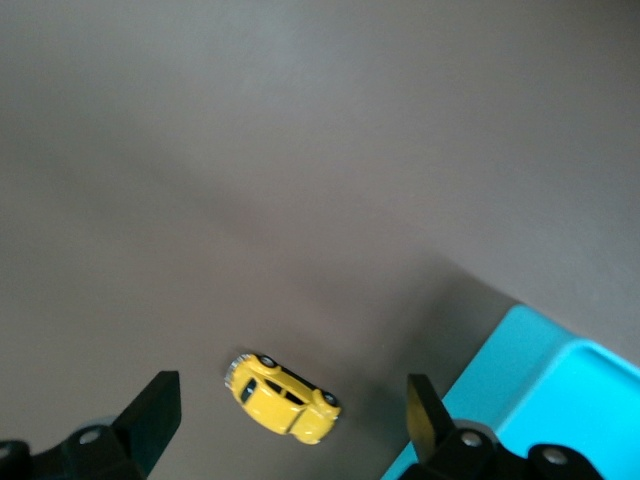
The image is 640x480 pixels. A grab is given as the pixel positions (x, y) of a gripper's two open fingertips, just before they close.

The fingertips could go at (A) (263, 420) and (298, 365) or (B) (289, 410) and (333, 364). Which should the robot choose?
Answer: A

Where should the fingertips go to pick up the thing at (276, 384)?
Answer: [[251, 421], [292, 351]]

